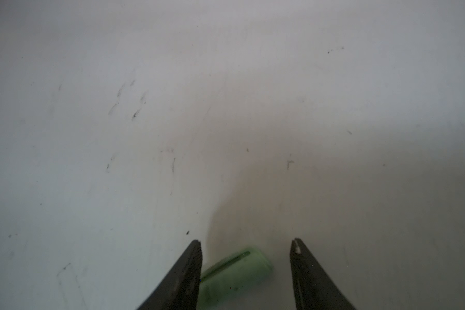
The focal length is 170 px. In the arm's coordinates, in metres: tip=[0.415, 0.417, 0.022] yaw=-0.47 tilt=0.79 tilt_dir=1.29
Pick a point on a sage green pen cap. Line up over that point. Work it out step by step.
Sage green pen cap: pixel (233, 276)
Spot straight below the gripper: (247, 248)
Offset right in the image ≈ -0.007 m
Offset up in the image ≈ -0.013 m
Image right, in the arm's axes = (cos(yaw), sin(yaw)) = (cos(-0.47), sin(-0.47)) = (0.892, -0.453)
Image up, in the arm's axes = (-sin(yaw), cos(yaw)) = (0.453, 0.892)
Move = offset right × image right + offset up × image up = -0.007 × (0.892, -0.453) + (-0.013) × (0.453, 0.892) = (-0.012, -0.008) m
New position = tip + move = (0.415, 0.417) + (-0.012, -0.008) = (0.403, 0.409) m
Distance to move = √((-0.012)² + (-0.008)²) = 0.014 m
Lined up to begin with (within 0.02 m)? 0.014 < 0.02, so yes
